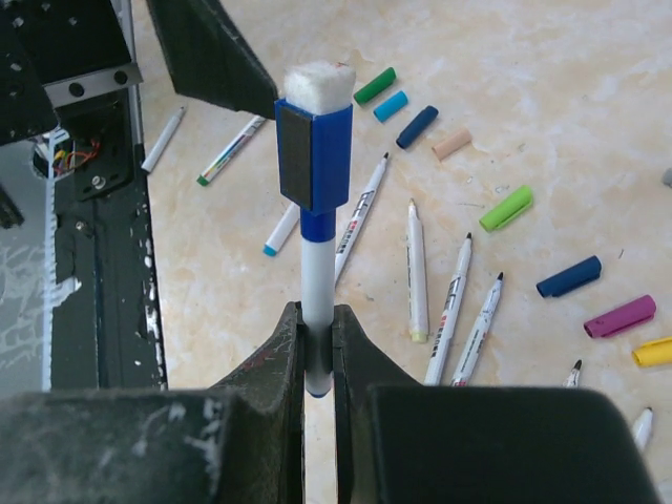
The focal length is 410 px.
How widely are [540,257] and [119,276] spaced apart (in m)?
0.372

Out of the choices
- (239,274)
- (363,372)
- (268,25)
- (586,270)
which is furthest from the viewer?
(268,25)

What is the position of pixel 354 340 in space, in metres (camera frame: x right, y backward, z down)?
(0.005, -0.106, 0.022)

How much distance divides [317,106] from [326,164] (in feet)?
0.039

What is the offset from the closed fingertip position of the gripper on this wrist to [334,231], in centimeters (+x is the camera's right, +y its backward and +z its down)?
(0.3, 4.6, -2.6)

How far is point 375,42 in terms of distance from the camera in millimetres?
399

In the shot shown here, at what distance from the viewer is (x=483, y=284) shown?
0.971 feet

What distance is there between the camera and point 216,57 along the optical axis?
0.155 m

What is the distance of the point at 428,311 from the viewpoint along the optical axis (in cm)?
30.2

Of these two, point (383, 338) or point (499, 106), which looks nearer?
point (383, 338)

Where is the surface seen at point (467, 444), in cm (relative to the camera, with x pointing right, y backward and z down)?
(1.0, -3.2, 1.5)

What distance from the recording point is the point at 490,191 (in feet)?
1.036

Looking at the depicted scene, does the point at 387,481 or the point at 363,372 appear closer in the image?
the point at 387,481

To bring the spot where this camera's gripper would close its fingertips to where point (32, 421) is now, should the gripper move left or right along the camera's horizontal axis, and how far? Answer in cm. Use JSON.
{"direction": "left", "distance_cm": 2.0}

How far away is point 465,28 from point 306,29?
0.165 m

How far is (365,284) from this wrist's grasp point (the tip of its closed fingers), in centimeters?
17.6

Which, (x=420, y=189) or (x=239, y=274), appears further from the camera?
(x=239, y=274)

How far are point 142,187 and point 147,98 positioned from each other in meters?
0.122

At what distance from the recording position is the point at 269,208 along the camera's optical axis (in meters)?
0.373

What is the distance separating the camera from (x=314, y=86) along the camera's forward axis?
76 millimetres

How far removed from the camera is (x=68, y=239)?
429mm

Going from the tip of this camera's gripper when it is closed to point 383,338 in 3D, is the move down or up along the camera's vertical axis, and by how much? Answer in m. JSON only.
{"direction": "down", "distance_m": 0.041}

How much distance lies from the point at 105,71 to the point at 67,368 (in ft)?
0.967

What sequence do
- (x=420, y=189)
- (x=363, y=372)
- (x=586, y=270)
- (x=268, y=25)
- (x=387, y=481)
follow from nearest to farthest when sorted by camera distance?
(x=387, y=481) < (x=363, y=372) < (x=586, y=270) < (x=420, y=189) < (x=268, y=25)

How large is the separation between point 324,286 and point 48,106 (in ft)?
0.485

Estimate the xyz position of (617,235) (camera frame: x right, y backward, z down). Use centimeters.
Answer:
(19.3, -27.9, -1.4)

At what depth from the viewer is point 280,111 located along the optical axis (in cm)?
8.4
